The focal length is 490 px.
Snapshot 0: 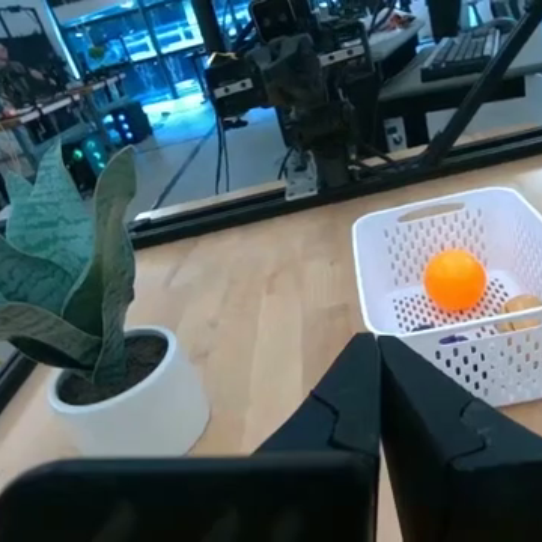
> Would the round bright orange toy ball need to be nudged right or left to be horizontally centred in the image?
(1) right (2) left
(2) left
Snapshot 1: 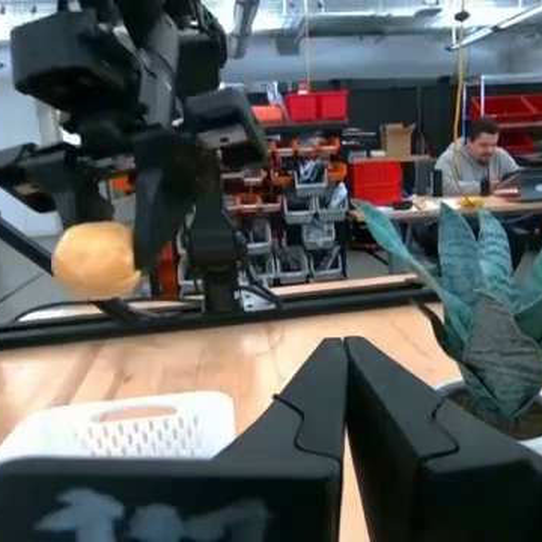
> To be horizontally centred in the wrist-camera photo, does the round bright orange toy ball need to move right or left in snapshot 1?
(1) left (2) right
(2) right
